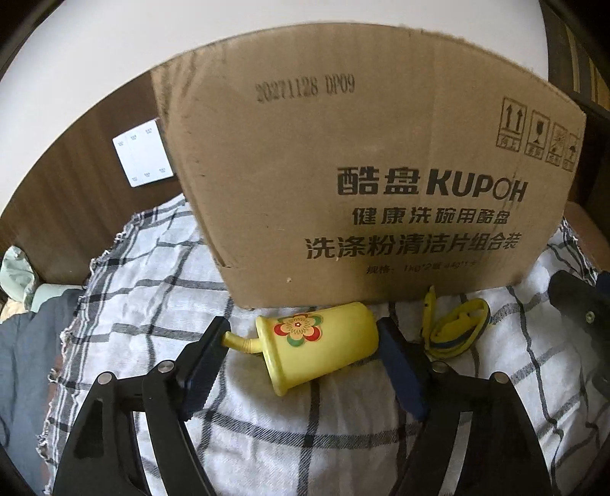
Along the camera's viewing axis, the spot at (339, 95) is 6.4cm out.
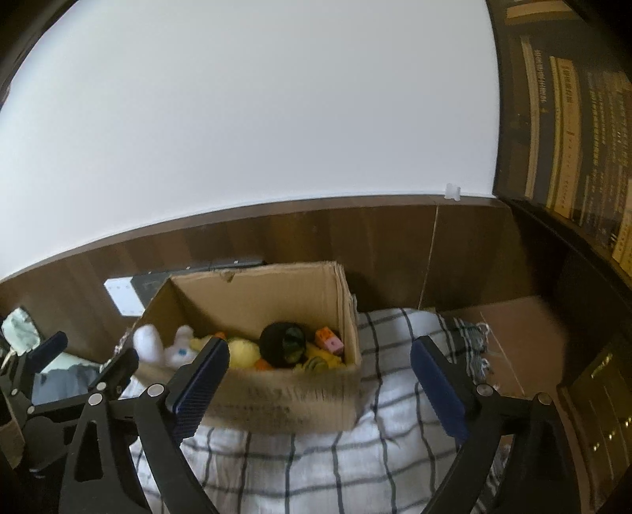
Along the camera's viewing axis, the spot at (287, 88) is 24.7cm out.
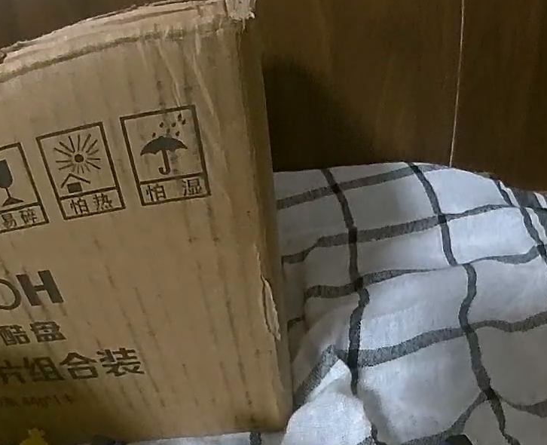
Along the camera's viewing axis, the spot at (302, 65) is 29.1cm out.
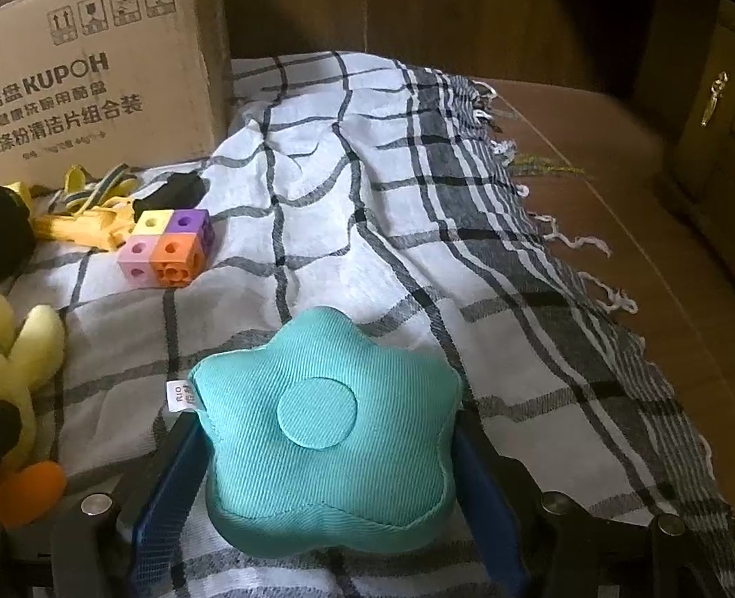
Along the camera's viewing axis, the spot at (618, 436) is 14.9cm out.
